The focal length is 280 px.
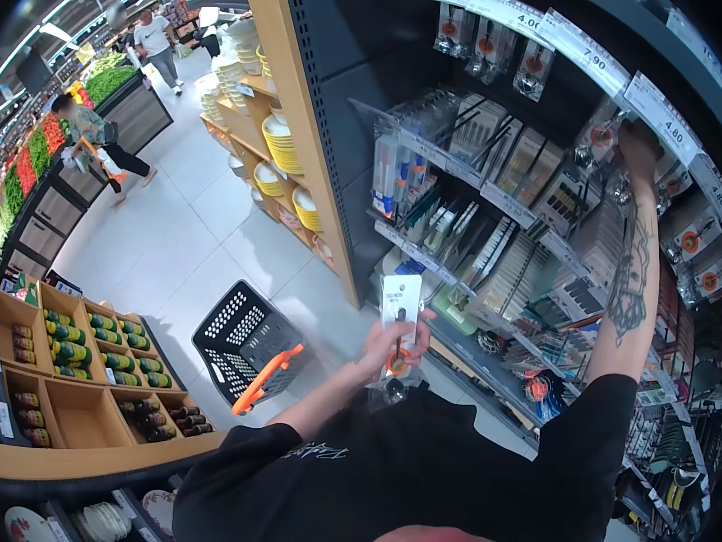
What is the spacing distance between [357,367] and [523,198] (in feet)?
2.07

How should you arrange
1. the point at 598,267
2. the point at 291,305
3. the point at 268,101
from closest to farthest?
the point at 598,267, the point at 268,101, the point at 291,305

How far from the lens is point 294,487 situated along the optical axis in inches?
7.90

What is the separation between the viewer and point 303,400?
0.38 metres

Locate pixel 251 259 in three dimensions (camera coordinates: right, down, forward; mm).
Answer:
(-734, -80, 1777)

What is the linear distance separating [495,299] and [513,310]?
6.5cm

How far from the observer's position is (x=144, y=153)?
2.31 metres

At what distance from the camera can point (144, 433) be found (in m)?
0.90

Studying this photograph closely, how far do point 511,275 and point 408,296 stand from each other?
21.64 inches

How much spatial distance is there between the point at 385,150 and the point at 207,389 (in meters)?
1.74

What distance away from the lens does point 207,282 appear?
1.75 metres

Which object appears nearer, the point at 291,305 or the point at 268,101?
the point at 268,101

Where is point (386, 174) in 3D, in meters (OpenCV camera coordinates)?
(0.060, -0.223, 0.613)

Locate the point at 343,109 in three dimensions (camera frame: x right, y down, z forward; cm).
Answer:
(-3.1, -31.1, 47.1)

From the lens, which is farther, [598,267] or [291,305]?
[291,305]

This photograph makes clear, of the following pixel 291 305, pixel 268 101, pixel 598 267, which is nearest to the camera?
pixel 598 267

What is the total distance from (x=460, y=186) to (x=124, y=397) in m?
1.69

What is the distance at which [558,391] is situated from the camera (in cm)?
92.9

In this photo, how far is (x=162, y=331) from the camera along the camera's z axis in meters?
1.63

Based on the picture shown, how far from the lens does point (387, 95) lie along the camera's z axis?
51.6 cm

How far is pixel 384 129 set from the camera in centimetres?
53.0

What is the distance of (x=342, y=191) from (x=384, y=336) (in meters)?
0.43
